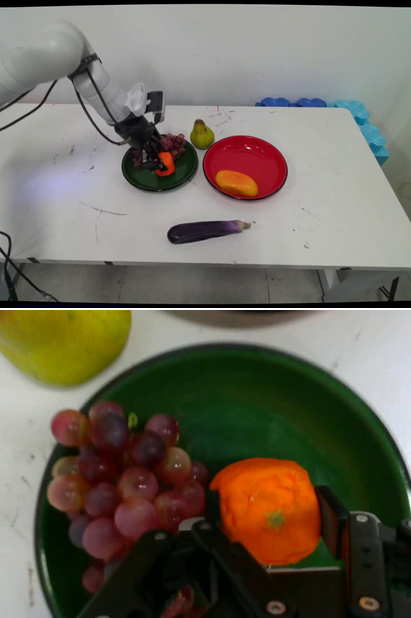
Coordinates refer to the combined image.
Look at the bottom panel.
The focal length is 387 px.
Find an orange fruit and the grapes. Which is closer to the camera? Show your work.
Orange fruit: at (269, 509), depth ≈ 17.6 cm
Grapes: at (122, 477), depth ≈ 20.0 cm
Comparison: 17.6 < 20.0
Closer: orange fruit
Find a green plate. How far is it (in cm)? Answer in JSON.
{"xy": [288, 400], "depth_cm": 23.4}
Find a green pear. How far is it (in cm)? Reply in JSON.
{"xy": [63, 342], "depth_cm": 21.1}
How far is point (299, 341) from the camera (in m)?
0.25
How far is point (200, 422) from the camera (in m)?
0.24
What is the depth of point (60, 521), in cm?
23.2
